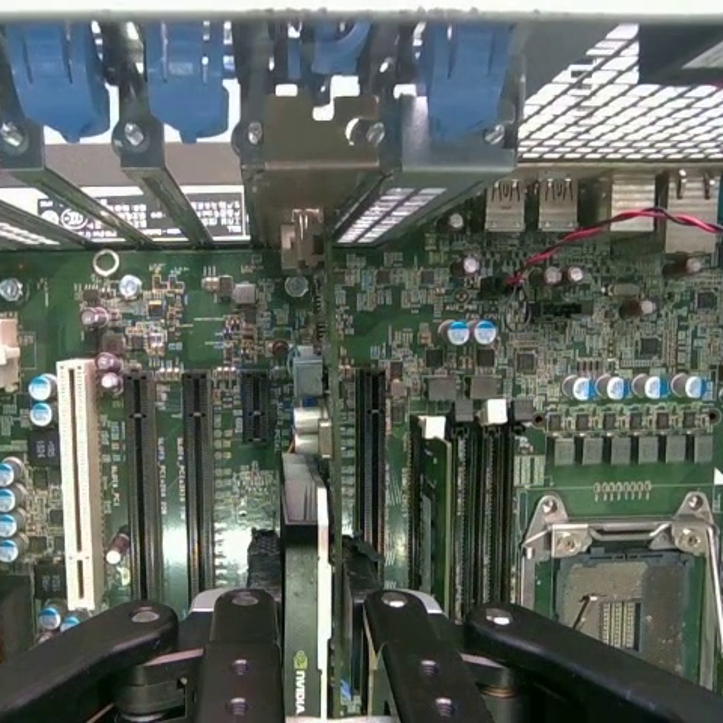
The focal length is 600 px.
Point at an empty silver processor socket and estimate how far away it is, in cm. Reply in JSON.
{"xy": [621, 580], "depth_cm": 22.1}
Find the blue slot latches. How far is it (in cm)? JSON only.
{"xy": [176, 67], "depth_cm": 8.4}
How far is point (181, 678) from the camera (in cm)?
9.1
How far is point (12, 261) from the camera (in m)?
0.206
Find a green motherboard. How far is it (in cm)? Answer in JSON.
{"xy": [222, 437], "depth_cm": 21.4}
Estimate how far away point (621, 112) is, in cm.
13.3
